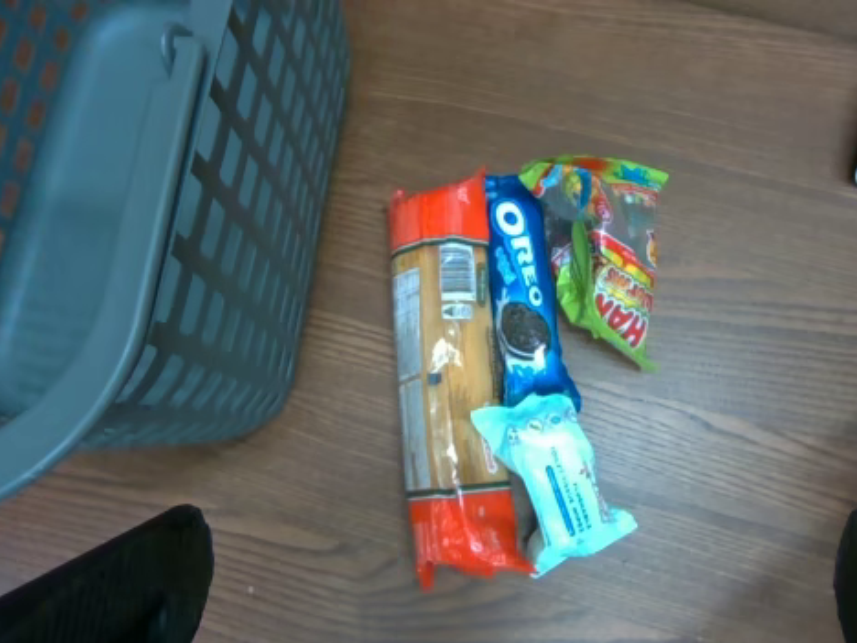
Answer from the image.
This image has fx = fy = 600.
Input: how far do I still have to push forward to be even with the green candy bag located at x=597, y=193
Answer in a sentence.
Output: Projected onto the approach axis, the distance from the fingertips to the green candy bag located at x=597, y=193 comes to 14.1 in.
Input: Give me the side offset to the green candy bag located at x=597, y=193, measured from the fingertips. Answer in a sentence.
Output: Lining my fingers up with the green candy bag located at x=597, y=193 takes a sideways move of 2.3 in to the right.
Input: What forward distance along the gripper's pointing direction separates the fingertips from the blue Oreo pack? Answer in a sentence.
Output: Along where the gripper points, the separation between its tips and the blue Oreo pack is 13.7 in.
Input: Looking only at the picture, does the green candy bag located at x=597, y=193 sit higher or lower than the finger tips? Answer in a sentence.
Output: In the picture, the green candy bag located at x=597, y=193 appears higher than the finger tips.
